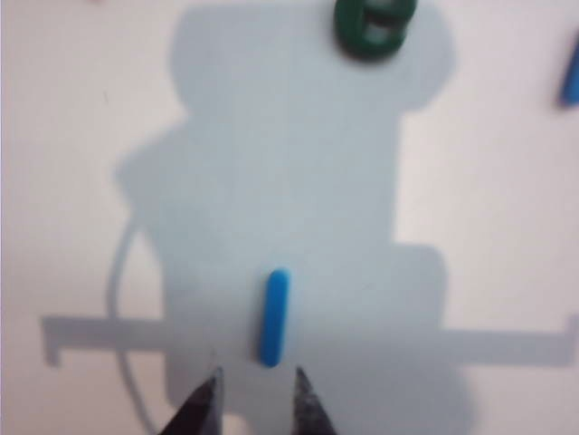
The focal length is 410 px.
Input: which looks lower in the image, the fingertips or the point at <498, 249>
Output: the fingertips
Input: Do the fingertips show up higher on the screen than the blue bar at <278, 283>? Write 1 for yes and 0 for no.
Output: 0
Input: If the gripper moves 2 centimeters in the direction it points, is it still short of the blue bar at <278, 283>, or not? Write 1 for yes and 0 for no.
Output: 1
